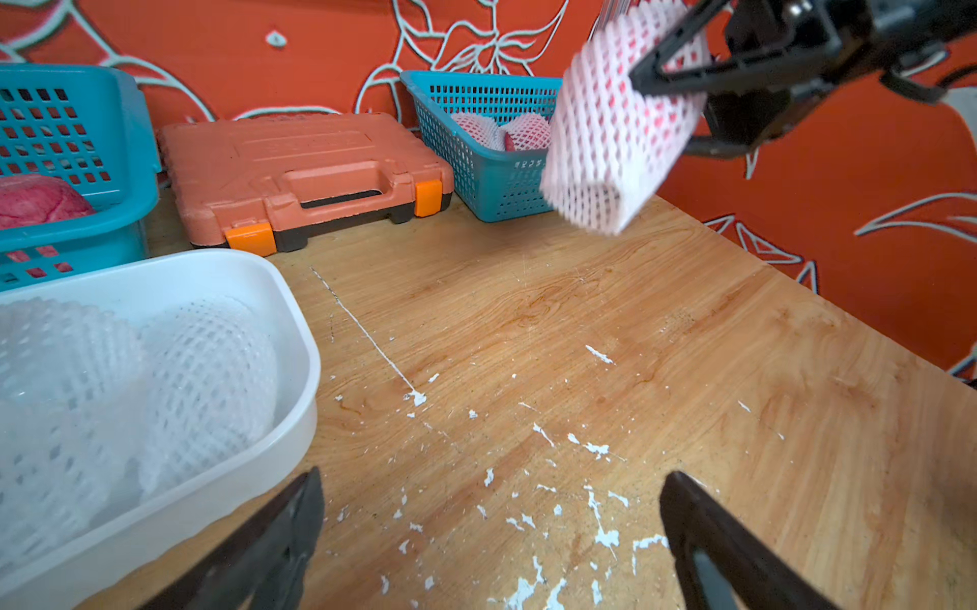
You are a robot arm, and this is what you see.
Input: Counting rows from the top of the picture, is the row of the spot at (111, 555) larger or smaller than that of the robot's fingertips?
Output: larger
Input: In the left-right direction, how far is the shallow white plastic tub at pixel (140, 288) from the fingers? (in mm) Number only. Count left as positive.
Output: +234
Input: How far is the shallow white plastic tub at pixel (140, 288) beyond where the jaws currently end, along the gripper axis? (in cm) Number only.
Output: 14.1
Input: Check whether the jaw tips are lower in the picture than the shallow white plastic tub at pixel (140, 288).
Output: yes
